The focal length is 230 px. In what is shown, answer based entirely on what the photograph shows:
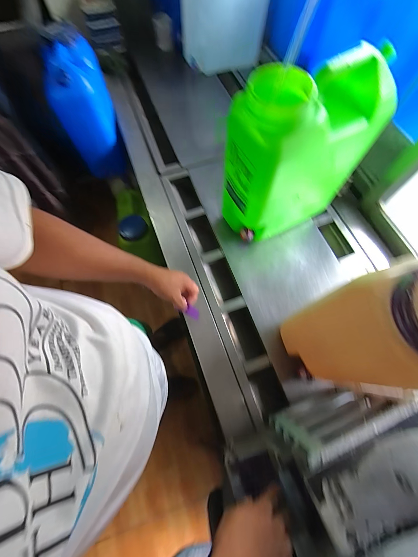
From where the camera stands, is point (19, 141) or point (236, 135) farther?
point (19, 141)

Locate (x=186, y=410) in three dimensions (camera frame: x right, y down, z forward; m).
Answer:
(-0.102, 0.602, 1.060)

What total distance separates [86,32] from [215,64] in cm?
60.1

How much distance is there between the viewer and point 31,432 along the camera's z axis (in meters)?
0.193

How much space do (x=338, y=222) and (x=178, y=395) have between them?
98.0cm

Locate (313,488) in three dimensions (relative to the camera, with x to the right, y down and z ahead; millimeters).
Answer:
(146, 292, 323)

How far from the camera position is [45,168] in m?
0.949

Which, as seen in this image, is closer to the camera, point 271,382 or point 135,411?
point 135,411

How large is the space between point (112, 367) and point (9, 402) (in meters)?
0.102

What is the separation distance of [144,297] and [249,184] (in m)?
0.936

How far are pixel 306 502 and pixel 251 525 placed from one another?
0.144 metres

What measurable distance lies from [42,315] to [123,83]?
49.09 inches

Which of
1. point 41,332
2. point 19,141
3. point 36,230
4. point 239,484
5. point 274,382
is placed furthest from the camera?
point 19,141

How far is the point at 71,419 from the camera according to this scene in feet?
0.719

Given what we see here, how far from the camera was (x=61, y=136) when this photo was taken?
936mm

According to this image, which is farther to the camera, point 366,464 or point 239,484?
point 239,484

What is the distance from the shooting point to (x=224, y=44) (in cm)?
98.6

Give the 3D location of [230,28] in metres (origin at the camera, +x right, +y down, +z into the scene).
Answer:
(0.085, -1.006, 0.936)

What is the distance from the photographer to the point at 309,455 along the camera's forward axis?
34.9 centimetres

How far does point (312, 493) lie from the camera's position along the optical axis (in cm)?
32.2

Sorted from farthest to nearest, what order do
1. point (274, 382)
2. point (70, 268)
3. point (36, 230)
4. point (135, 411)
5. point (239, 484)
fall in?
point (274, 382)
point (239, 484)
point (70, 268)
point (36, 230)
point (135, 411)

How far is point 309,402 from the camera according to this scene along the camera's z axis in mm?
565

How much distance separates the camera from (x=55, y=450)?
20.2 centimetres
